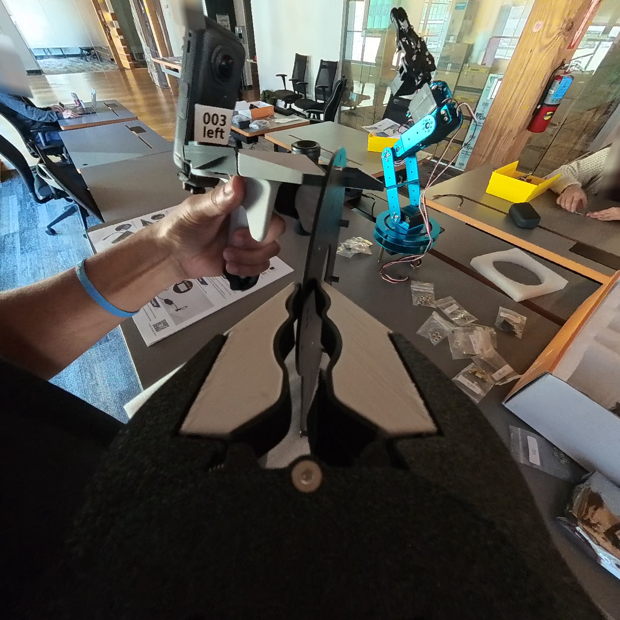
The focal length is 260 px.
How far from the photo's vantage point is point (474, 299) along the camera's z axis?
0.472 m

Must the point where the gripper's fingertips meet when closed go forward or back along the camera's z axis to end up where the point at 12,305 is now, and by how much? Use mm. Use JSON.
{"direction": "forward", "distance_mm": 72}

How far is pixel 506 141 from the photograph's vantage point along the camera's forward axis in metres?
2.030

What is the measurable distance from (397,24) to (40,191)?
10.342 feet

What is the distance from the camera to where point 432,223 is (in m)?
0.507

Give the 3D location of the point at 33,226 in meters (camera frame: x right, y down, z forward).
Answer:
(-2.809, -0.844, 2.642)

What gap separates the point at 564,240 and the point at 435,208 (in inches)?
20.98

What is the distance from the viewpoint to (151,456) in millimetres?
59

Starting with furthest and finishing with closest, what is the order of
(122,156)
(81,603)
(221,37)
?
(122,156) > (221,37) > (81,603)

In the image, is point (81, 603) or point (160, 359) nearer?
point (81, 603)

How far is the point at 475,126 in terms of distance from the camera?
336.1cm

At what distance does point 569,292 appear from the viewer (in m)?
0.484

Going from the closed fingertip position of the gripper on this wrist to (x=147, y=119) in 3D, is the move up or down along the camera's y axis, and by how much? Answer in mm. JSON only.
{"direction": "up", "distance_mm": 2979}

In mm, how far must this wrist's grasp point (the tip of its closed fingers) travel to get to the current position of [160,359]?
331

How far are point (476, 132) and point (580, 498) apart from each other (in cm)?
452.0

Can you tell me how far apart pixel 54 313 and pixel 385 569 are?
30.7 centimetres

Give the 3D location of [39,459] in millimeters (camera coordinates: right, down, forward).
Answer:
(-173, 96, 166)

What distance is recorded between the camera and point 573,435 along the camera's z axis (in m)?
0.282

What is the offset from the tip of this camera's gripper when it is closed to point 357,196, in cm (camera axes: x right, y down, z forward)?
(13.8, -31.2, 59.4)

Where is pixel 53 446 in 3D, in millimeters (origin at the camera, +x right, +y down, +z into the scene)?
(-179, 95, 182)

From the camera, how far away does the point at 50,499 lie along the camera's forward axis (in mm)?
144

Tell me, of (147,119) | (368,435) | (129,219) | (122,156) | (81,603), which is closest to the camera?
(81,603)

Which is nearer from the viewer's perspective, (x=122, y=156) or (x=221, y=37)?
(x=221, y=37)

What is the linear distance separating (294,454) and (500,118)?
2.786m

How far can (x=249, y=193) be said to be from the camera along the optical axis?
0.188 meters

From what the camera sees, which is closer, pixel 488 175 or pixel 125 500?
pixel 125 500

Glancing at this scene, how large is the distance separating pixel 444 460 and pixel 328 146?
94.00 inches
